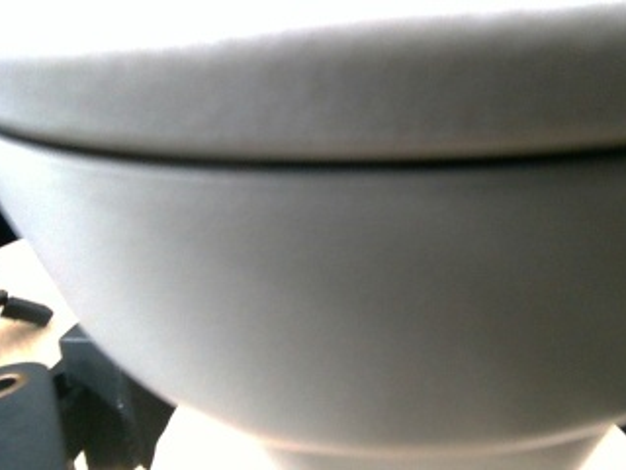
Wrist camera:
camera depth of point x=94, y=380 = 8 cm
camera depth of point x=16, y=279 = 51 cm
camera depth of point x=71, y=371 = 8 cm
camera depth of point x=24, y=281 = 50 cm
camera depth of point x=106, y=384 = 8 cm
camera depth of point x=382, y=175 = 4 cm
